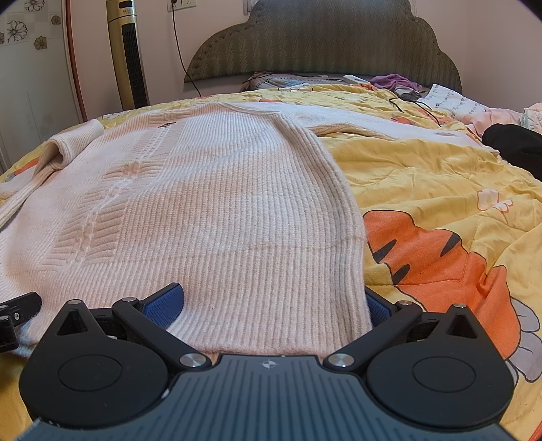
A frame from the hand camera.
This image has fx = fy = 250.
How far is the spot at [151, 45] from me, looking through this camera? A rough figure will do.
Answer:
107 centimetres
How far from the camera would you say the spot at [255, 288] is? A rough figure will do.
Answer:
14 centimetres
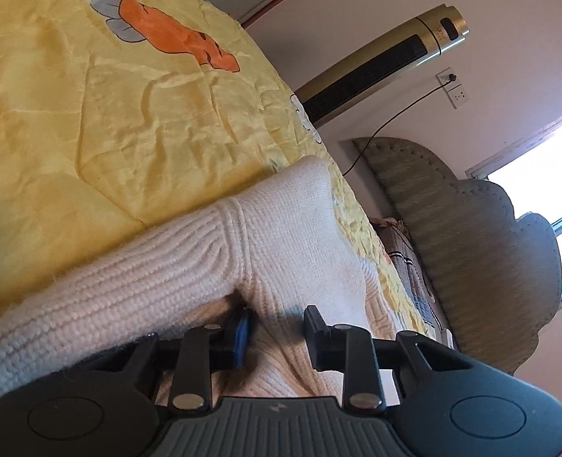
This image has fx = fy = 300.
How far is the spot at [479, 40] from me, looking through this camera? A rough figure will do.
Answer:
92 centimetres
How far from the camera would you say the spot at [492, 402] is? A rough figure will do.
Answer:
5 centimetres
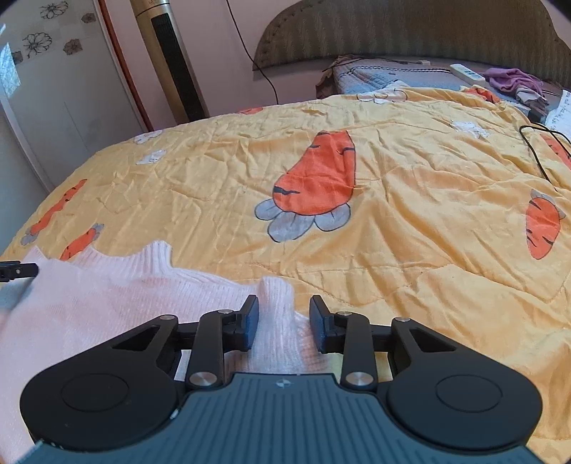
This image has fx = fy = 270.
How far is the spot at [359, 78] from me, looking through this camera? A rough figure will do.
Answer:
71 centimetres
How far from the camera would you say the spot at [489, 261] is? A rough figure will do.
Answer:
17 centimetres
